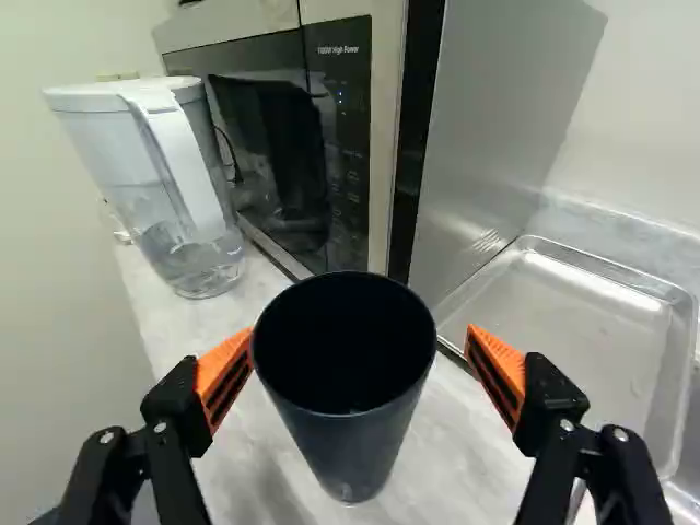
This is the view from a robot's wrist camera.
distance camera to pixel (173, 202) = 27 centimetres
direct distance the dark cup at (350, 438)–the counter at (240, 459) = 18 centimetres
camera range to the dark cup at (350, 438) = 11 centimetres
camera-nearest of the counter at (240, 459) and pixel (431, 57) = pixel (431, 57)
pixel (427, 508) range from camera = 20 centimetres
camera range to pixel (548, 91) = 26 centimetres
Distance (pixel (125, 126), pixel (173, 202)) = 7 centimetres
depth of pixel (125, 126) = 22 centimetres
